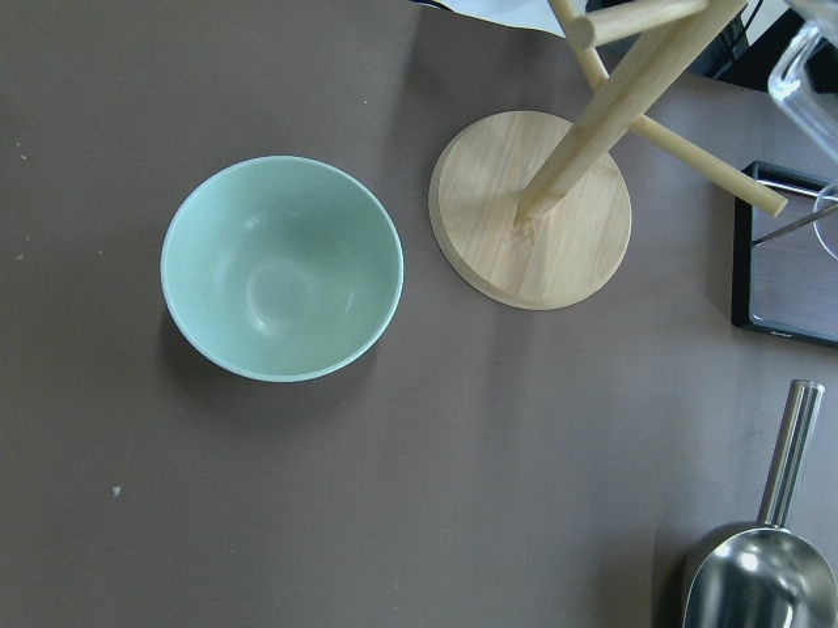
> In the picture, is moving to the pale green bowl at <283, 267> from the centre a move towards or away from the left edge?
towards
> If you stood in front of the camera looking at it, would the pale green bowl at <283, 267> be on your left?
no
